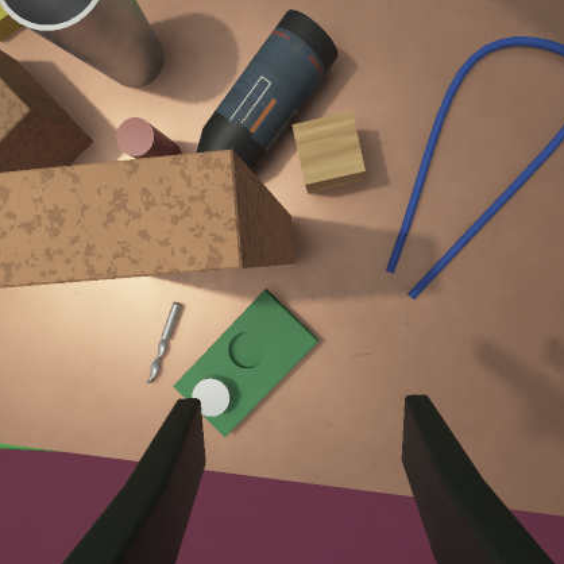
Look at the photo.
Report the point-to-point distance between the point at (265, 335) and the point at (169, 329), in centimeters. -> 7.8 cm
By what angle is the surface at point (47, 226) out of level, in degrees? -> 0 degrees
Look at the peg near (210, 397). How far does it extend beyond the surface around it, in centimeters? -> 1.2 cm
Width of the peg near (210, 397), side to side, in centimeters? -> 2.9 cm
